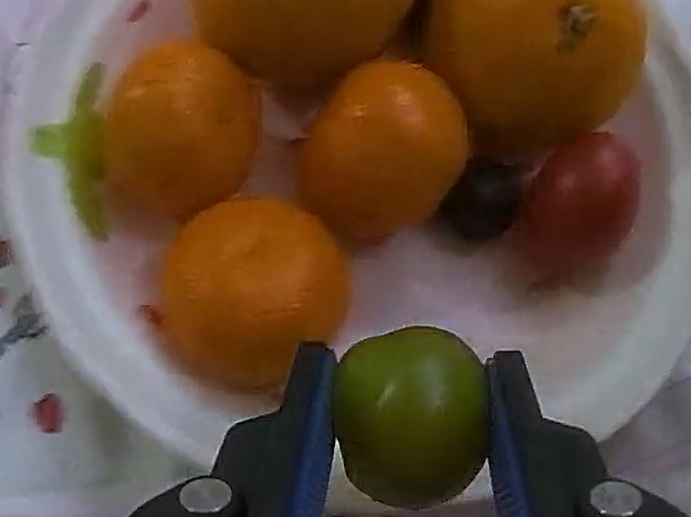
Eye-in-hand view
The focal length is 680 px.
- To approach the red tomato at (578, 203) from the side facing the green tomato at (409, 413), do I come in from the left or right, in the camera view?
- Left
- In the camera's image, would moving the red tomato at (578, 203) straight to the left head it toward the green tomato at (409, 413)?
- Yes
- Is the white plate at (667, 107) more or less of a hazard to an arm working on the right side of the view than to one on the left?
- More
